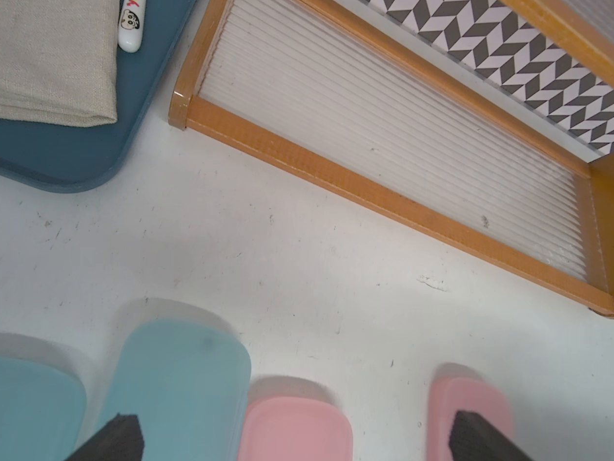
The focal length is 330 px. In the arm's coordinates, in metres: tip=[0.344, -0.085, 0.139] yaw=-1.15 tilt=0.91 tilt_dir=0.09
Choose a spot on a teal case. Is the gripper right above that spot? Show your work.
Teal case: pixel (185, 379)
Spot straight below the gripper: (202, 396)
Offset right in the image ~ -0.010 m
Offset up in the image ~ 0.009 m
Image right, in the arm's axes = (cos(yaw), sin(yaw)) = (cos(-1.15), sin(-1.15)) = (0.408, -0.913)
Image up, in the arm's axes = (-sin(yaw), cos(yaw)) = (0.913, 0.408)
Move = offset right * image right + offset up * image up = -0.010 * (0.408, -0.913) + 0.009 * (0.913, 0.408) = (0.004, 0.013) m
Target = tip + move = (0.344, -0.085) + (0.004, 0.013) = (0.348, -0.072) m
Length of the move = sqrt(0.004**2 + 0.013**2) = 0.014 m
Lined up (within 0.02 m)? 0.014 < 0.02, so yes
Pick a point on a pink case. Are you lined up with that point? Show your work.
Pink case: pixel (296, 439)
Spot straight below the gripper: (202, 396)
Offset right in the image ~ 0.063 m
Offset up in the image ~ -0.025 m
Image right, in the arm's axes = (cos(yaw), sin(yaw)) = (cos(-1.15), sin(-1.15)) = (0.408, -0.913)
Image up, in the arm's axes = (-sin(yaw), cos(yaw)) = (0.913, 0.408)
Move = offset right * image right + offset up * image up = 0.063 * (0.408, -0.913) + (-0.025) * (0.913, 0.408) = (0.003, -0.068) m
Target = tip + move = (0.344, -0.085) + (0.003, -0.068) = (0.347, -0.153) m
Length of the move = sqrt(0.003**2 + (-0.068)**2) = 0.068 m
Lined up (within 0.02 m)? 0.068 >= 0.02, so no
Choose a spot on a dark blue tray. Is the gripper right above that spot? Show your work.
Dark blue tray: pixel (37, 151)
Spot straight below the gripper: (202, 396)
Offset right in the image ~ -0.116 m
Offset up in the image ~ 0.135 m
Image right, in the arm's axes = (cos(yaw), sin(yaw)) = (cos(-1.15), sin(-1.15)) = (0.408, -0.913)
Image up, in the arm's axes = (-sin(yaw), cos(yaw)) = (0.913, 0.408)
Move = offset right * image right + offset up * image up = -0.116 * (0.408, -0.913) + 0.135 * (0.913, 0.408) = (0.076, 0.161) m
Target = tip + move = (0.344, -0.085) + (0.076, 0.161) = (0.420, 0.076) m
Length of the move = sqrt(0.076**2 + 0.161**2) = 0.178 m
Lined up (within 0.02 m)? 0.178 >= 0.02, so no
